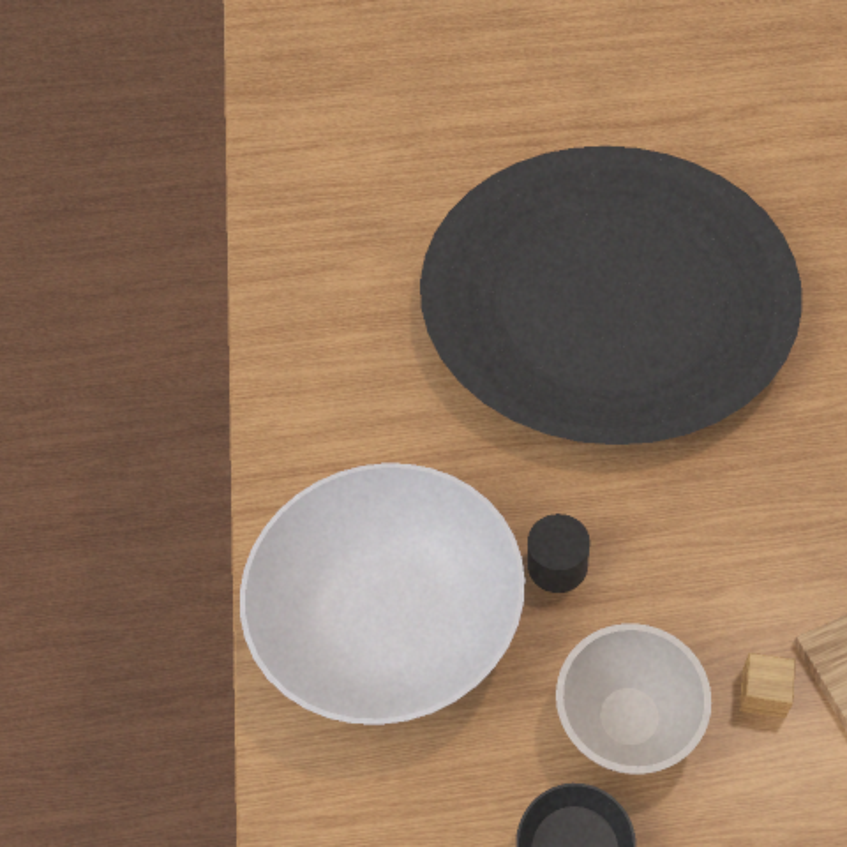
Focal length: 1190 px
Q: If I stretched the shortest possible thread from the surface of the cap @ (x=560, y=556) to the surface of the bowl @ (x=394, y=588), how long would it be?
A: 12 mm
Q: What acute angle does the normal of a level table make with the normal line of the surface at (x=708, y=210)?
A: 25°
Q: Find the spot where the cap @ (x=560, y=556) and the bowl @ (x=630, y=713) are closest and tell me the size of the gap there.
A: 42 mm
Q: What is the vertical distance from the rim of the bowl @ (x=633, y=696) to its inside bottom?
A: 33 mm
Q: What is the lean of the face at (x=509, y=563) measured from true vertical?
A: 29°
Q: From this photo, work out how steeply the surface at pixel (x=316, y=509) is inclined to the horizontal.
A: 60°
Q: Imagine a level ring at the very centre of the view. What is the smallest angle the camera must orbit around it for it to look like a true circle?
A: 33°
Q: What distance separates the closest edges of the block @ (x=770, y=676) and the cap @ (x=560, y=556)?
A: 105 mm
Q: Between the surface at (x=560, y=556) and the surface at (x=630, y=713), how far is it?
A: 96 mm
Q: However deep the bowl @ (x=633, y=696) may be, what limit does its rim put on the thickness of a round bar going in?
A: 75 mm
